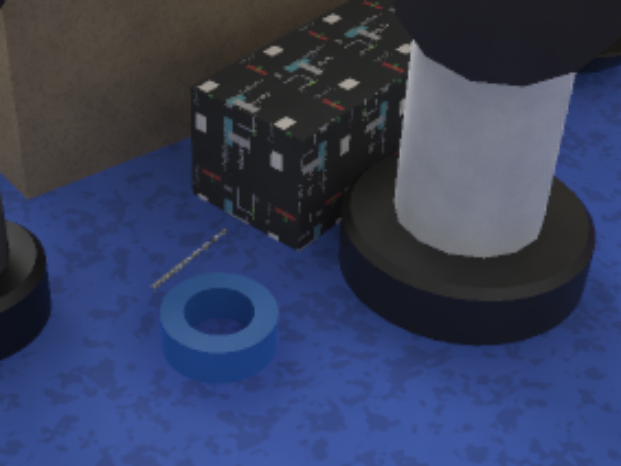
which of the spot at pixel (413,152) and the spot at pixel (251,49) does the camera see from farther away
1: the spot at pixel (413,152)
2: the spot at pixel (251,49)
2: the spot at pixel (251,49)
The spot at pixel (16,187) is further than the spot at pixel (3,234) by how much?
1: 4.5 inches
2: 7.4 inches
1: 4.5 inches
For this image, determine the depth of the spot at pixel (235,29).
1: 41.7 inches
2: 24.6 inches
2: 24.6 inches
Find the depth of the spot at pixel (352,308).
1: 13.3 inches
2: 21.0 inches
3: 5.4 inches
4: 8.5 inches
2: 21.0 inches
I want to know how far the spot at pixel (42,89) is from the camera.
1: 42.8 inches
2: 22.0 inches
2: 22.0 inches
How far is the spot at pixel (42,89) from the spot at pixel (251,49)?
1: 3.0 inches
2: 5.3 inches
2: 5.3 inches
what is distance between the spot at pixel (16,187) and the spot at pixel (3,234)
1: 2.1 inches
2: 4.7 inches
2: 4.7 inches
